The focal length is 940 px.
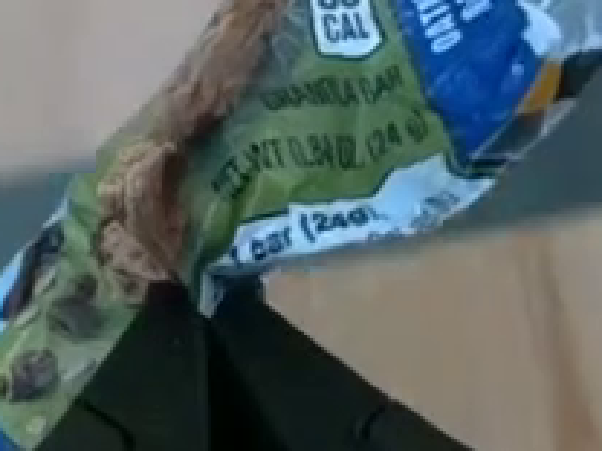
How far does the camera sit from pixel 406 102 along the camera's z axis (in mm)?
97

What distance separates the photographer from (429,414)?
0.166m

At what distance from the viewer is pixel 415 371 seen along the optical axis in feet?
0.546

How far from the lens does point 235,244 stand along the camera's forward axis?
99 millimetres

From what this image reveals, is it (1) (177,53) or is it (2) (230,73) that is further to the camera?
(1) (177,53)

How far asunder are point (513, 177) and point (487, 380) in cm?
3.4

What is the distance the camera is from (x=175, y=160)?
103mm

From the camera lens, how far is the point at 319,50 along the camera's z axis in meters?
0.100

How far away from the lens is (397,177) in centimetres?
9.7

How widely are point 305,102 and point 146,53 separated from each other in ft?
0.263

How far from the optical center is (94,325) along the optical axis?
0.348 feet

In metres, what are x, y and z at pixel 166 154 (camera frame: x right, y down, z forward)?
(-0.015, -0.008, 0.103)

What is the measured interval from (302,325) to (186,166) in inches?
2.76

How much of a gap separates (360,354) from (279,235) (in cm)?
7.2

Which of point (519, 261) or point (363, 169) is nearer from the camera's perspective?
point (363, 169)

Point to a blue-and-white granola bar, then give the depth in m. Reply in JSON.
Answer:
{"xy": [285, 183], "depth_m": 0.099}

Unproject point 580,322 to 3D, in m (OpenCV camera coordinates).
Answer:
(0.044, 0.015, 0.166)
